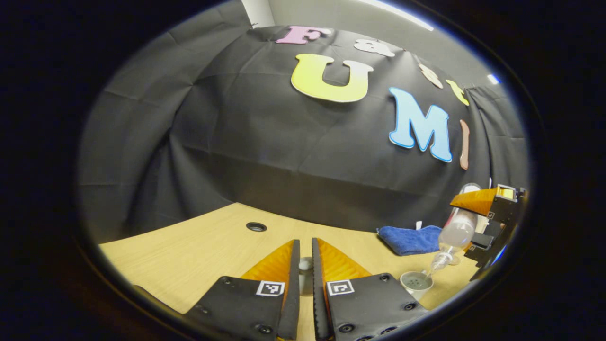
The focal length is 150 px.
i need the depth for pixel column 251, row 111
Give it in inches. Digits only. 19.8
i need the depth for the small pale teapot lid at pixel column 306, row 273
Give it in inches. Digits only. 3.4
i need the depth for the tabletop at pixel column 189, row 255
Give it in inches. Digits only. 6.6
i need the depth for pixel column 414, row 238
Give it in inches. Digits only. 14.5
